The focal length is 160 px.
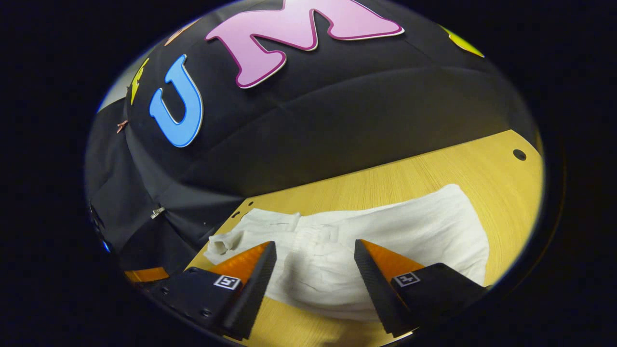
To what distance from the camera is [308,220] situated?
32.2 cm

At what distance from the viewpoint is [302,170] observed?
441 millimetres

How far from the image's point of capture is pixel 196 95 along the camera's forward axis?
270 mm

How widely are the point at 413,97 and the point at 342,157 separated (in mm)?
241

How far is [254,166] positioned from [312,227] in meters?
0.288

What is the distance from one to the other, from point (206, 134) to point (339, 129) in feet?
1.262

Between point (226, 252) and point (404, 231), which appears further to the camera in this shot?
point (226, 252)

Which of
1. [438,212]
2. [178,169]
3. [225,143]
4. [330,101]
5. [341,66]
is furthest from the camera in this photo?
[178,169]

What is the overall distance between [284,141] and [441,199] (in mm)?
363

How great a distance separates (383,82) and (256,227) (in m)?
0.499

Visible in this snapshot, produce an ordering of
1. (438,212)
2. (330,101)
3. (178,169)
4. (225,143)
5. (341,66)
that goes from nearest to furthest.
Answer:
(438,212) < (341,66) < (330,101) < (225,143) < (178,169)

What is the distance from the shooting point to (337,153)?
372 mm

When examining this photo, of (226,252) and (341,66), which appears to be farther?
(226,252)

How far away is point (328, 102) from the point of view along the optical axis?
27.4 centimetres

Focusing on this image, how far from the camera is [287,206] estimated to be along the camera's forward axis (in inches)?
17.17

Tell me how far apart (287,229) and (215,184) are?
1.429 ft

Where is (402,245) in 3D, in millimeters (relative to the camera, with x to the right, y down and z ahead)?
(127, 105, 162)

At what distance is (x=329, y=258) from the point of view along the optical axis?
0.210 m

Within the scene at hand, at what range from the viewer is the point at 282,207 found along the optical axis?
0.445 m

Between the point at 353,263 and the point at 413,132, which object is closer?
the point at 353,263

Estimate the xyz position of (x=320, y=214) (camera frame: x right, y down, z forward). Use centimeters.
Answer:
(2.3, 9.1, 32.2)

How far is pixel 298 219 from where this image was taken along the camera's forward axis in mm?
346

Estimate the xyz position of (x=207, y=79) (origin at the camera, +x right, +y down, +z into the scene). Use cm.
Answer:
(-25.1, -27.4, 23.9)
